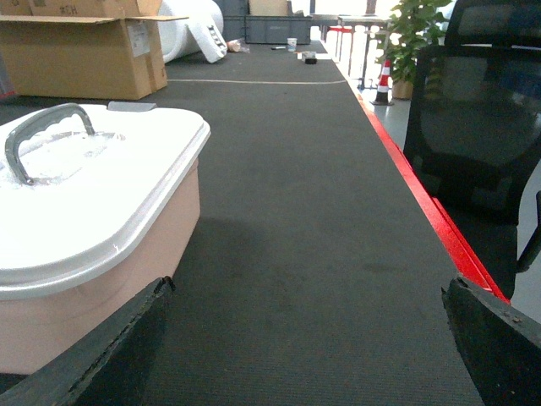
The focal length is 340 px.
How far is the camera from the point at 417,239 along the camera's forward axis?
48.6cm

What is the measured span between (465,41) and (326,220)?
0.989 metres

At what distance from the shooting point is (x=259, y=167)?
70.0cm

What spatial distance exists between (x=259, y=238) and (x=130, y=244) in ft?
0.847

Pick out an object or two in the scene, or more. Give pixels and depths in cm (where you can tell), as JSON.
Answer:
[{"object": "black mesh chair", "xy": [478, 127]}, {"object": "red strip", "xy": [439, 228], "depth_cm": 51.1}, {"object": "box", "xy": [94, 278], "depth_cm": 21.6}]

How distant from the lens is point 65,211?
252 millimetres

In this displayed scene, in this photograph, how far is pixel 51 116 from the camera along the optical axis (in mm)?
327

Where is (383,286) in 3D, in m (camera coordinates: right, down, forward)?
(0.128, 0.090, 0.403)

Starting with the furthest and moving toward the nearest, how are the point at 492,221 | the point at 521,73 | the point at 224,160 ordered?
the point at 492,221 > the point at 521,73 > the point at 224,160

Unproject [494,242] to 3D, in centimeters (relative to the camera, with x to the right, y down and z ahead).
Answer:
(70.0, 10.1, 107.4)

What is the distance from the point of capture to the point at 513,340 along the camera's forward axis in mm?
73

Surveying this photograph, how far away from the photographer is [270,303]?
14.95 inches

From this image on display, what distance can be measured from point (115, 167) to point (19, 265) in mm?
131

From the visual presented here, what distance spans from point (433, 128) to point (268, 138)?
2.412 feet

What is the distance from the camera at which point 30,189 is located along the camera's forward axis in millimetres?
279

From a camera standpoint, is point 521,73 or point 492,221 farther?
point 492,221

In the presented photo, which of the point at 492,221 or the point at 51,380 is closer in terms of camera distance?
the point at 51,380

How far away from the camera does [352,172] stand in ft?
2.247
